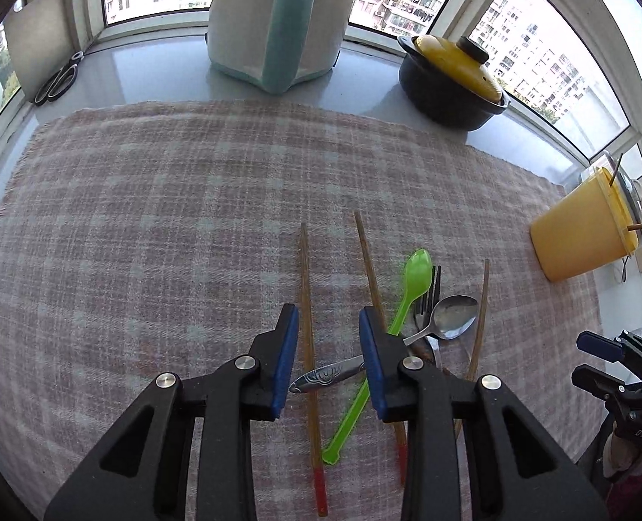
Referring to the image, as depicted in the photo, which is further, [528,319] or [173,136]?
[528,319]

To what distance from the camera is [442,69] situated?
23.0 centimetres

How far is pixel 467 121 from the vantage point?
11.03 inches

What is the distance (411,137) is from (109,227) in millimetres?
314

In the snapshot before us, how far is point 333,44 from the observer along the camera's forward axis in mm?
231

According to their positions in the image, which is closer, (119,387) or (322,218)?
(119,387)

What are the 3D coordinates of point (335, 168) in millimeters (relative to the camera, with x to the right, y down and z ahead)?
(13, -81, 224)

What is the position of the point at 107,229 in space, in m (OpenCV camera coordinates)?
(-0.167, -0.021, 0.155)

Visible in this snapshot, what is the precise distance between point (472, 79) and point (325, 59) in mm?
181

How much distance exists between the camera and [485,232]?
0.814 feet

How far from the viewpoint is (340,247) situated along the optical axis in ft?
0.652

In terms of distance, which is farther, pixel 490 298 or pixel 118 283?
pixel 490 298

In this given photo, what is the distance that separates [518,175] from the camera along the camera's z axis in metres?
0.320

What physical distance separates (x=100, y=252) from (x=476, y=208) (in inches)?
14.26

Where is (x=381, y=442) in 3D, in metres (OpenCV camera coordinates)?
(0.042, 0.133, 0.155)

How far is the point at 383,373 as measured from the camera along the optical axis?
7.5 centimetres

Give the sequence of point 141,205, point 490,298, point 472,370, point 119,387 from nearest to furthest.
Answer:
point 119,387
point 141,205
point 472,370
point 490,298

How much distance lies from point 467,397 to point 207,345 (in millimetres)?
147

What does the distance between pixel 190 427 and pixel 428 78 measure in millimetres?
374

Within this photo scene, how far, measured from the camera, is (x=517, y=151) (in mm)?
361

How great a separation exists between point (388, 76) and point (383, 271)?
0.318m

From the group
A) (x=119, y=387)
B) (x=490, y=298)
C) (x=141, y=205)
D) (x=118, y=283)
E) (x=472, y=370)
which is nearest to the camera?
(x=119, y=387)

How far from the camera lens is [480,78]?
225mm
